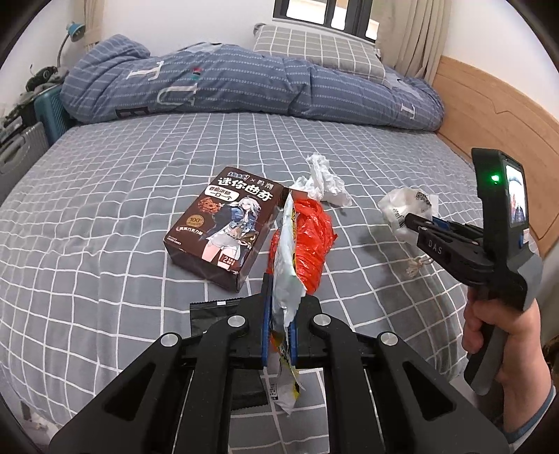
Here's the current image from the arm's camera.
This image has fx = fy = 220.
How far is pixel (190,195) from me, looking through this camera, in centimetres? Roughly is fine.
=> 32 cm
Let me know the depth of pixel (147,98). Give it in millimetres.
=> 551 mm
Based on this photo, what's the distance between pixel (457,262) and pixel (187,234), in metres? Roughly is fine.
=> 0.24 m
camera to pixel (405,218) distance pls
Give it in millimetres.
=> 229 mm
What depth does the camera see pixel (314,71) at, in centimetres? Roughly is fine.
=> 61 cm
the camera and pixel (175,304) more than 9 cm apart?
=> yep
